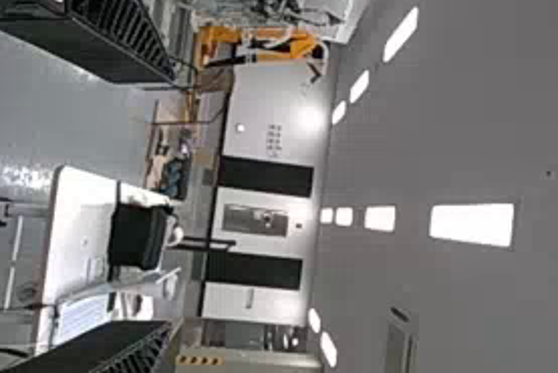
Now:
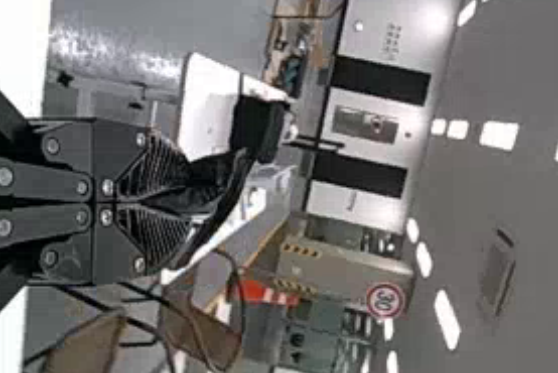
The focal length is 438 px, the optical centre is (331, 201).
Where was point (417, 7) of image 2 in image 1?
[294, 109]
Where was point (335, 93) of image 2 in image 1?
[223, 192]
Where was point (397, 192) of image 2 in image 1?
[295, 284]
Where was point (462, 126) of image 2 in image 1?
[347, 213]
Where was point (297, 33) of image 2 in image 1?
[178, 138]
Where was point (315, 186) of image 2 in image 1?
[209, 288]
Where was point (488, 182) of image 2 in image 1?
[377, 263]
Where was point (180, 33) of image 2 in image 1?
[50, 144]
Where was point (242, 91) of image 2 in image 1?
[120, 199]
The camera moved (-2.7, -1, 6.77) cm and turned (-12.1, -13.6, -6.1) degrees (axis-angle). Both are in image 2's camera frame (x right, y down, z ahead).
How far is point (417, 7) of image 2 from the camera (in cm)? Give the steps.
Same point in image 1: (294, 109)
Lens distortion: small
Without the rotation = (294, 109) rotated by (12.1, 13.6, 6.1) degrees = (416, 6)
Disparity in x = 416 − 417 = -1 px, too small to triangulate
Depth ≈ 893.4 cm
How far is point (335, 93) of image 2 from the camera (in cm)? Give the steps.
Same point in image 1: (223, 192)
Lens distortion: small
Without the rotation = (223, 192) rotated by (12.1, 13.6, 6.1) degrees = (334, 93)
Disparity in x = 334 − 335 = -1 px, too small to triangulate
Depth ≈ 935.5 cm
